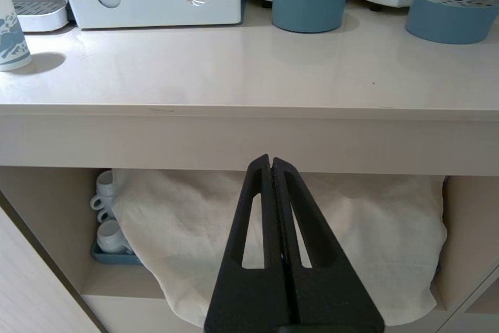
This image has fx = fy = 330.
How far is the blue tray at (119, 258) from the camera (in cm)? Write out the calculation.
Actual span ≈ 11.0 cm
Opposite edges: (91, 249), (135, 264)
Span in pixels = sqrt((135 - 91)^2 + (264 - 249)^2) = 46 px
Depth = focal length * actual span / span in pixels = 330 * 11.0 / 46 = 78.9 cm
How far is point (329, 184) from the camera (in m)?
0.657
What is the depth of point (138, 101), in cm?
39.1
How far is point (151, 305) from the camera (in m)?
0.753
